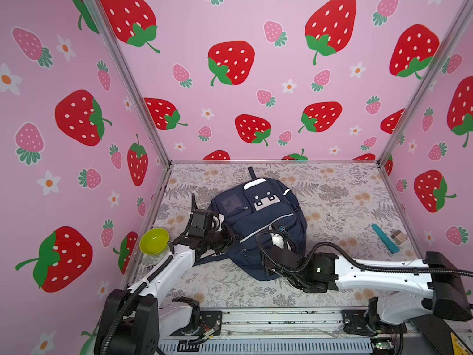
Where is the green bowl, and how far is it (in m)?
(151, 241), 0.921 m
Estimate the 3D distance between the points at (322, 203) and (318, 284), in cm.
59.8
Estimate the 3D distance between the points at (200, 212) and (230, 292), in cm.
34.6
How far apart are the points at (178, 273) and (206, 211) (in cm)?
21.0
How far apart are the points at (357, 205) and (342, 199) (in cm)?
7.5
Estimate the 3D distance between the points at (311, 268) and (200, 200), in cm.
70.3
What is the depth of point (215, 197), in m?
1.032
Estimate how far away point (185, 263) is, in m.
0.572
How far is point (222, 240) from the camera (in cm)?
75.2
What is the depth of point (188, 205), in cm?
106.9
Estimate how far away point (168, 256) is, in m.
0.556
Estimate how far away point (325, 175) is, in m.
1.190
